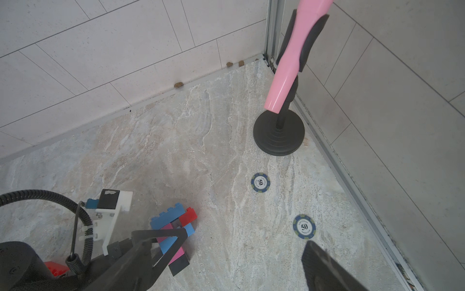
Operator: How should I move, left or right, to get my gripper in line with the blue slab at (168, 216)? Use a full sentence.
Robot: Relative to the gripper, the blue slab at (168, 216) is on the left.
Operator: Is the round black stand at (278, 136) left or right of the robot hand? Use a full sentence.
Robot: Compared with the jaws, the round black stand is off to the right.
Operator: What's the approach-axis offset to the round black stand from the fingertips? A rough figure will do. Use a full sentence.
Robot: The forward offset of the round black stand from the gripper's fingertips along the tool axis is 28 cm.
Operator: How far forward along the tool axis does the blue slab at (168, 216) sit relative to the gripper's fingertips? A rough figure will do. Use a full sentence.
Robot: The approach-axis offset between the TCP and the blue slab at (168, 216) is 16 cm.
